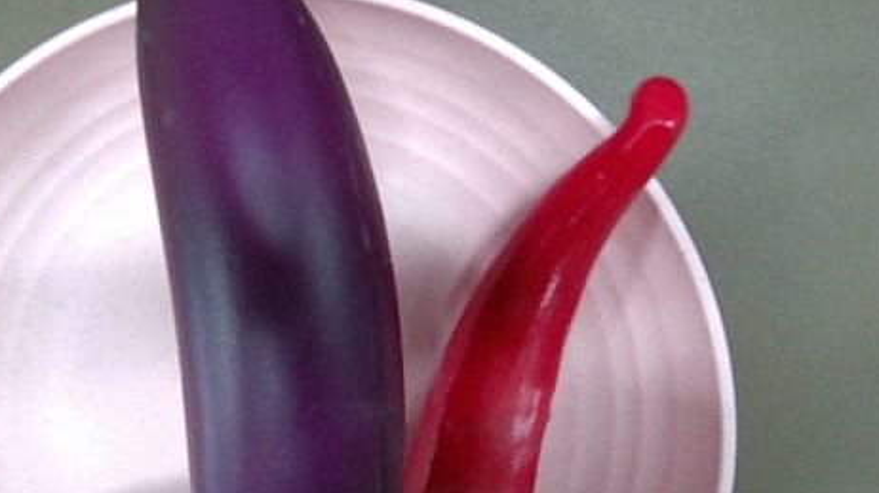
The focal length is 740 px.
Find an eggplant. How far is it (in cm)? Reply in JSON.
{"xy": [269, 206], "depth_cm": 10.9}
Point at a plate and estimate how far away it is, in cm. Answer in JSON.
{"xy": [14, 446], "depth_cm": 18.4}
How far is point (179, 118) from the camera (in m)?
0.112
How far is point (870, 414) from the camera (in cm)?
18.0
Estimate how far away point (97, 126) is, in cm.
17.3
